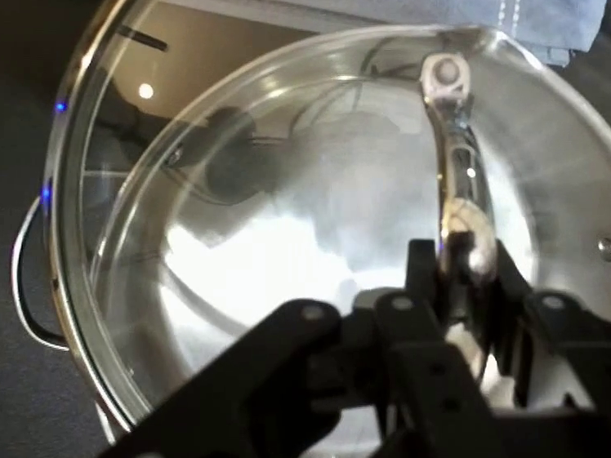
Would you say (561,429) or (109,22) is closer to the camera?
(561,429)

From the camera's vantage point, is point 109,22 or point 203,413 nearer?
point 203,413

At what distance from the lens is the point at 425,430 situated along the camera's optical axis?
81 millimetres

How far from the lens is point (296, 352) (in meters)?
0.110

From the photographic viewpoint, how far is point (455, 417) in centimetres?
8.4

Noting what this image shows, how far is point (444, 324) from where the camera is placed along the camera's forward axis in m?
0.147

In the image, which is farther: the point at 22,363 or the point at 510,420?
the point at 22,363

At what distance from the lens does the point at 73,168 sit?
0.199m

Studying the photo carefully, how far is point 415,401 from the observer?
0.089 m

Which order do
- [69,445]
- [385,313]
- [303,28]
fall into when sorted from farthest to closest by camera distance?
[69,445] > [303,28] > [385,313]

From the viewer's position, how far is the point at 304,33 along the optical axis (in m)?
0.331

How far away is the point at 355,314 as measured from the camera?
4.95 inches

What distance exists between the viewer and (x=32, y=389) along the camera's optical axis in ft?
1.144

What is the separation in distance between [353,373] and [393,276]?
13.6cm

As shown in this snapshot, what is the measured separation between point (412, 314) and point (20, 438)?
0.310 meters

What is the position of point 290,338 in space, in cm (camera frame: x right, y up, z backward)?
(-0.3, -2.1, -11.4)

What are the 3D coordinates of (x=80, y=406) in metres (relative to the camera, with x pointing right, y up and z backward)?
(-0.128, -0.102, -0.354)

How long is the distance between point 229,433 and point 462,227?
0.081 meters

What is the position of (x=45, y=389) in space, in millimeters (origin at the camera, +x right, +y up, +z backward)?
(-146, -91, -350)

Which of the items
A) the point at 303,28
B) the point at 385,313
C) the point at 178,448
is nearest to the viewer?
the point at 178,448

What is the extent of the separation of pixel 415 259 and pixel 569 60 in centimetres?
26.5

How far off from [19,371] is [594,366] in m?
0.329

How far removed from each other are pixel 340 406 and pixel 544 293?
51 millimetres
